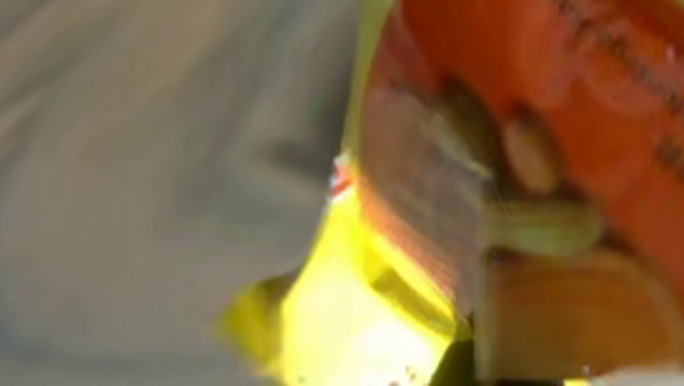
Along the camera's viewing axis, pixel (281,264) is 175 mm out.
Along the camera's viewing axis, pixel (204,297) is 194 mm out.
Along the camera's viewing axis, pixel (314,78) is 138 mm out.
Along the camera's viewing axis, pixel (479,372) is 83 mm out.
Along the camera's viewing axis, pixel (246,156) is 158 mm out.
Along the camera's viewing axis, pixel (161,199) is 176 mm out.
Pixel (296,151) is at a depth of 151 mm.
